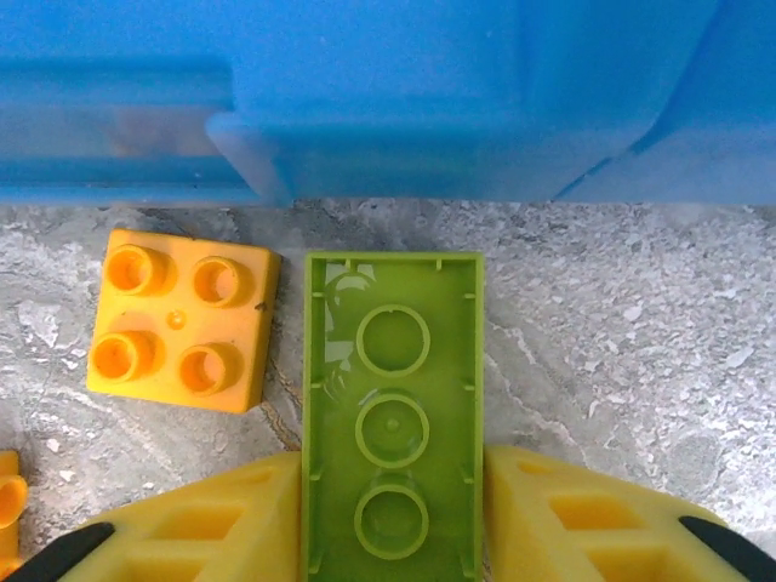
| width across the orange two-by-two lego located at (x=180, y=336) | 33 millimetres |
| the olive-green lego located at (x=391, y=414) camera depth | 87 millimetres |
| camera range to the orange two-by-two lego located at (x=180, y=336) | 89 millimetres |
